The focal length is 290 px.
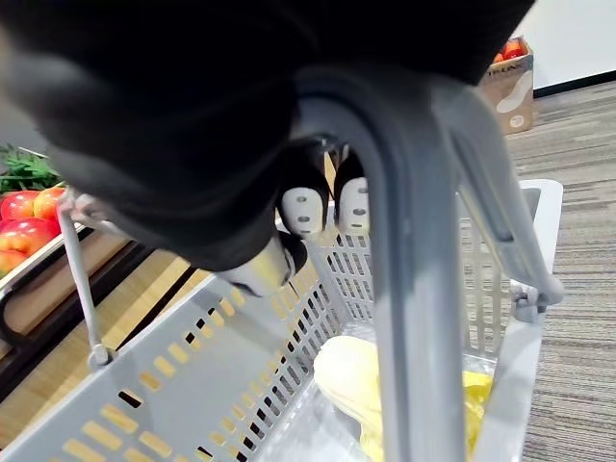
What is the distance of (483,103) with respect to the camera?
0.057 meters

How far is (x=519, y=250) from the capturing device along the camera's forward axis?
97mm

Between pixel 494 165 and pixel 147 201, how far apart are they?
75 millimetres

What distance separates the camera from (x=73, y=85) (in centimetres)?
4.1

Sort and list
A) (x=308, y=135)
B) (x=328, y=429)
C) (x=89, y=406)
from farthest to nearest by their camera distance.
(x=328, y=429)
(x=89, y=406)
(x=308, y=135)

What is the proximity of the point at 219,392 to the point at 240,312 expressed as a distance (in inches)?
2.97

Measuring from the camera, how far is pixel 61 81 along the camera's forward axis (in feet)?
0.132

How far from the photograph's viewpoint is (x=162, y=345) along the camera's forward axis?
0.239 meters

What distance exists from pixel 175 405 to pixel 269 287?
210 mm

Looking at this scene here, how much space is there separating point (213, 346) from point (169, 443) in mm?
80

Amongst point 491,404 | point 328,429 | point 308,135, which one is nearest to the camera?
point 308,135

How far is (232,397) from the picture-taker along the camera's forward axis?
0.286m

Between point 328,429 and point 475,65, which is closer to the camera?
point 475,65

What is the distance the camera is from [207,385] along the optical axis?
0.267 m

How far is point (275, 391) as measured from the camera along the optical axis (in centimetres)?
32.4

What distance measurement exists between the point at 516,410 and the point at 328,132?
13.3 cm

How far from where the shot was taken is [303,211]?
96 millimetres

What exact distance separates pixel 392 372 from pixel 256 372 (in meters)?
0.283

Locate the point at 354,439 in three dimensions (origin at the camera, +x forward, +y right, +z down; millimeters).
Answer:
(286, 54, 194)

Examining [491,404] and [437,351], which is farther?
[491,404]

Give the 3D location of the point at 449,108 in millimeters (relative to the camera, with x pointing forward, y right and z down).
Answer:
(53, 27, -25)

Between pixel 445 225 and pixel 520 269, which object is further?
pixel 520 269

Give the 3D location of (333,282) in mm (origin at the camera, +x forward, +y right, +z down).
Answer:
(363, 42, 50)
